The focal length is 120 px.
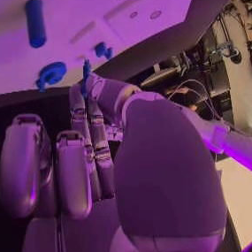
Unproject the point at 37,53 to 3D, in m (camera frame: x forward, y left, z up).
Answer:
(0.148, 0.144, 0.096)

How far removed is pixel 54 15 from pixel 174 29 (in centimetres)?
32.0

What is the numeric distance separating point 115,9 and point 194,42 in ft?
1.734

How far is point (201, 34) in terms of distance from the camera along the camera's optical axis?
1.283 feet

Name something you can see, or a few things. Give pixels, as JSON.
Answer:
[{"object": "small blue peg", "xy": [86, 71]}]

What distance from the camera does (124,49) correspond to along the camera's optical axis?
0.304 metres

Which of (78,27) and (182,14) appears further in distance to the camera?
(182,14)

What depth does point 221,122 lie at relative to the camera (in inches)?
15.49

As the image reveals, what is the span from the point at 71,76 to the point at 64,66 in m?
0.089

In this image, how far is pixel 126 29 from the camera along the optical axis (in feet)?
0.692

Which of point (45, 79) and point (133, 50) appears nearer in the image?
point (45, 79)

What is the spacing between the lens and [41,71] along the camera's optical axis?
201mm

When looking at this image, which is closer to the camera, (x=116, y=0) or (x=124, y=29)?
(x=116, y=0)

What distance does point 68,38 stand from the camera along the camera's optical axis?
16.4cm

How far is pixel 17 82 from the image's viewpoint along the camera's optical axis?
17.6cm

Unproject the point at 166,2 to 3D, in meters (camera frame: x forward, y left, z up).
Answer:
(0.167, -0.076, 0.180)

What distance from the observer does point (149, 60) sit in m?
0.540

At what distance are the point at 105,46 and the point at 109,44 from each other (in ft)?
0.100
